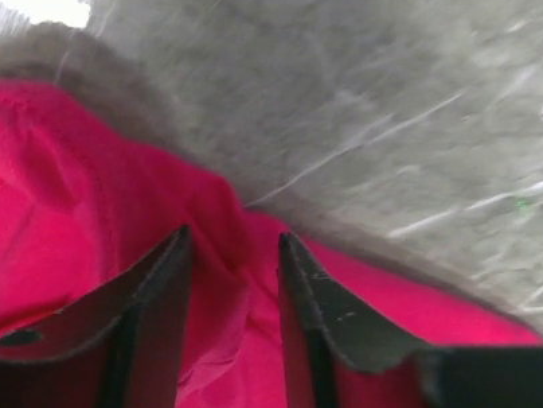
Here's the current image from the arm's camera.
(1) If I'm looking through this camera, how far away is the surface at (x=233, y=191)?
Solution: 16.4cm
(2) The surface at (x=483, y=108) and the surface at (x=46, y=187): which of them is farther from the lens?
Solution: the surface at (x=483, y=108)
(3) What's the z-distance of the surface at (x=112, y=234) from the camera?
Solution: 13.3cm
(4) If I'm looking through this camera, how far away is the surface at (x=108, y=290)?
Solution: 9.9cm
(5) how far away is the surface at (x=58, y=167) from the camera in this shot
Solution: 12.5cm
